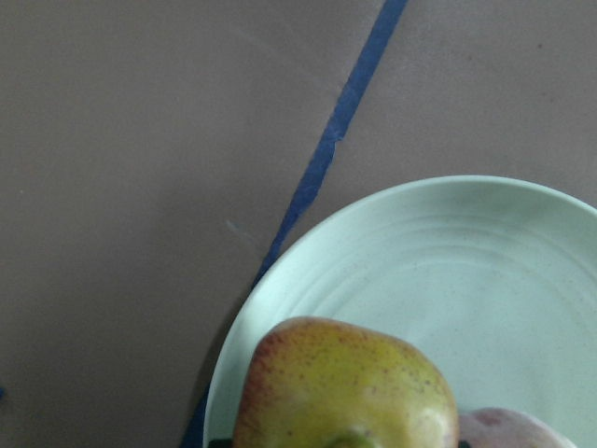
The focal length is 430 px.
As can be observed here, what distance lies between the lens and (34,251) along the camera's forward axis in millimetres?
206

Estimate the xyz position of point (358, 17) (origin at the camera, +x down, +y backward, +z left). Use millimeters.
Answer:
(-103, -216, -30)

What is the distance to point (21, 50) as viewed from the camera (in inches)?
8.17

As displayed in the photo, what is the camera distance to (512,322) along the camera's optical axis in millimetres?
208

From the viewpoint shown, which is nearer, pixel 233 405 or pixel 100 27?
pixel 233 405

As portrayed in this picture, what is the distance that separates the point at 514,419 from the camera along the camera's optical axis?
0.559 feet

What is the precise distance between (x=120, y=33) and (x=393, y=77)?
136 mm

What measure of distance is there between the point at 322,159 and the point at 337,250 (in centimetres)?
4.9

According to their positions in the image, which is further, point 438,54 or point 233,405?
point 438,54

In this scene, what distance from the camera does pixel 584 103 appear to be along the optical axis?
0.222 meters

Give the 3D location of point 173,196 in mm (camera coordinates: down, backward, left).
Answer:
(-13, -210, 62)

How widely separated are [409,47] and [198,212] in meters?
0.134

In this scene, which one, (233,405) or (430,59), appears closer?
(233,405)

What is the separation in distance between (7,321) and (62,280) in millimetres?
32

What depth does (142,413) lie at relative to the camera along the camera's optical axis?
20.7cm

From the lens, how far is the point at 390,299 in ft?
0.674

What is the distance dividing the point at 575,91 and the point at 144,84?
0.715ft

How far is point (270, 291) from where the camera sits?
7.14 inches

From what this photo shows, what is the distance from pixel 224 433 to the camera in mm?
180

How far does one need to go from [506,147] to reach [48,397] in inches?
10.06

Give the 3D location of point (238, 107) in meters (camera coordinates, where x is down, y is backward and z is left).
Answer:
(-0.057, -0.212, 0.030)
